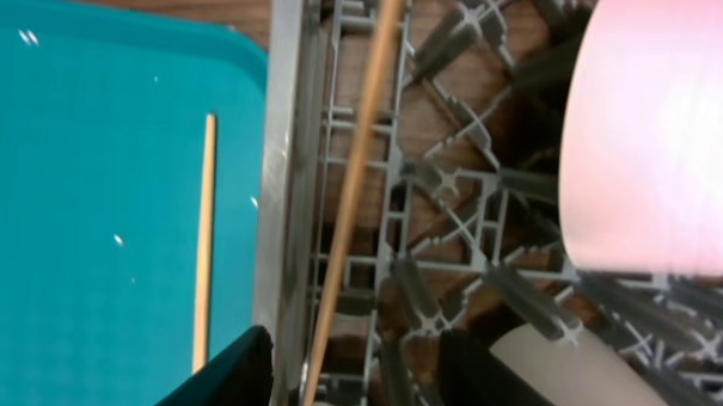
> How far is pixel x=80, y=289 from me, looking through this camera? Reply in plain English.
About 22.6 cm from the camera.
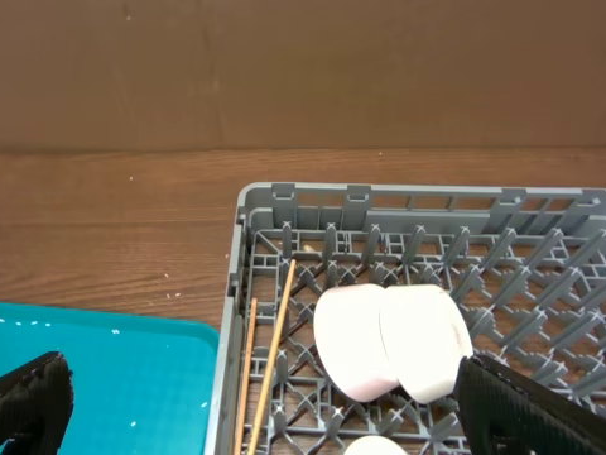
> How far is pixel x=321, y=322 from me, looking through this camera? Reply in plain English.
About 40.4 cm from the camera.
